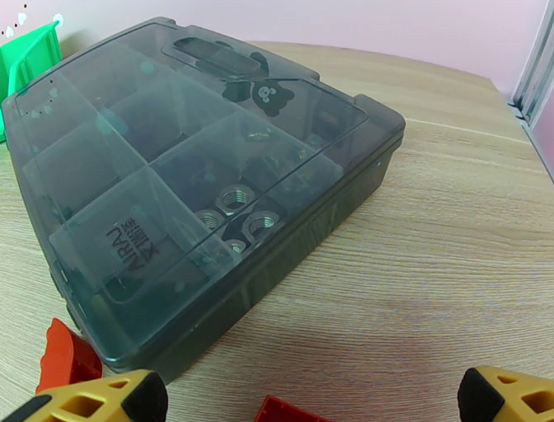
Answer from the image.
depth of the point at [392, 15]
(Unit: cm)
About 34.7 cm.
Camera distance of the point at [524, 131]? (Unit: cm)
About 30.7 cm.
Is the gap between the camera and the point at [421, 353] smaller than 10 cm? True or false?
False.
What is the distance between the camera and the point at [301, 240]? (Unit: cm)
About 16.7 cm.
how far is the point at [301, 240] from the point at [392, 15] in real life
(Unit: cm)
About 33.1 cm.
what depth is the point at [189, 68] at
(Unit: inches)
About 9.1 in.
